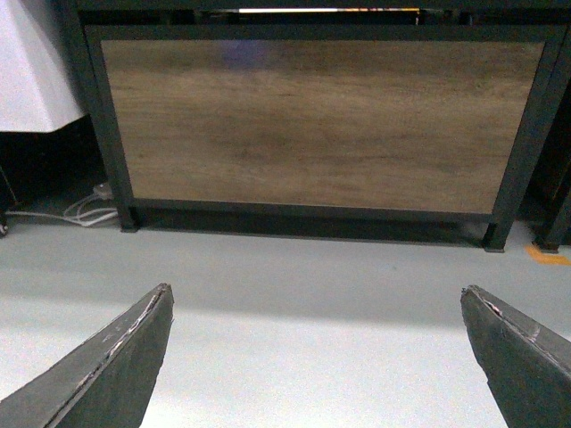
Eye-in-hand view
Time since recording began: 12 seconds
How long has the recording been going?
The recording has been going for 12 seconds.
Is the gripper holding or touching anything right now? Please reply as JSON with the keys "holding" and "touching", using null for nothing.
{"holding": null, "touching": null}
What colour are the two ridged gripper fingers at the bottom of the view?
The gripper fingers are black or dark grey.
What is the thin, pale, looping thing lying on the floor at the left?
A cable or cord
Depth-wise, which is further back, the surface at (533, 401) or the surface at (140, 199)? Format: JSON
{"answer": "surface at (140, 199)"}
